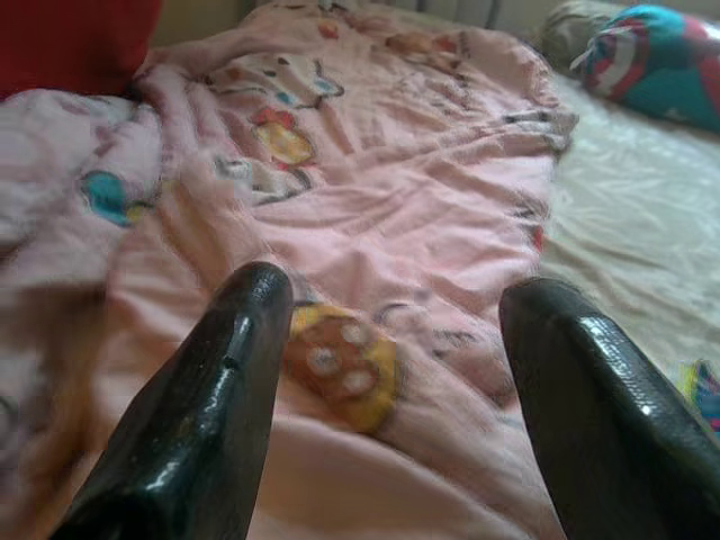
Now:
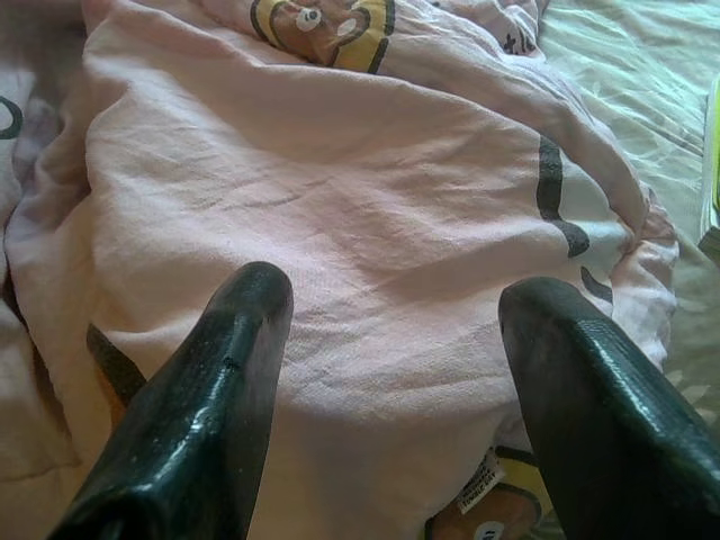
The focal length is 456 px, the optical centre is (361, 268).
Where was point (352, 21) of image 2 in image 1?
[363, 378]
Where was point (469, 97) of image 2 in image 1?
[464, 485]
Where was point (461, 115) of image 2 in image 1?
[455, 511]
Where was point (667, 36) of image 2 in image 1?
[637, 305]
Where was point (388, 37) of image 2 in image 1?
[395, 405]
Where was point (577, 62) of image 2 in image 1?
hidden
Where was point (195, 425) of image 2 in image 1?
on the gripper
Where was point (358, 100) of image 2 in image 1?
[358, 477]
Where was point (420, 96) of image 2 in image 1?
[418, 482]
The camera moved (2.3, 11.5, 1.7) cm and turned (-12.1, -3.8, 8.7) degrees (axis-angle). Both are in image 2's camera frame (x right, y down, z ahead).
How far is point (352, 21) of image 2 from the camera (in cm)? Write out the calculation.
Same point in image 1: (363, 378)
Lens distortion: small
With the camera's turn undone = (363, 378) rotated by (12.1, 3.8, -8.7) degrees = (402, 276)
Parallax in y = 276 - 21 = 255 px
Pixels from centre = 276 - 268 = 8 px
Depth = (focal length * move down - pixels from centre * move ahead) / parallax = (456 * 11.5 - 8 * 1.7) / 255 = (5244 - 13.6) / 255 = 5230.4 / 255 = 20.5 cm
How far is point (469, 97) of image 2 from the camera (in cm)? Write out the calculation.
Same point in image 1: (464, 485)
Lens distortion: small
With the camera's turn undone = (464, 485) rotated by (12.1, 3.8, -8.7) degrees = (511, 361)
Parallax in y = 361 - 97 = 264 px
Pixels from centre = 361 - 268 = 93 px
Depth = (focal length * move down - pixels from centre * move ahead) / parallax = (456 * 11.5 - 93 * 1.7) / 264 = (5244 - 158.1) / 264 = 5085.9 / 264 = 19.3 cm
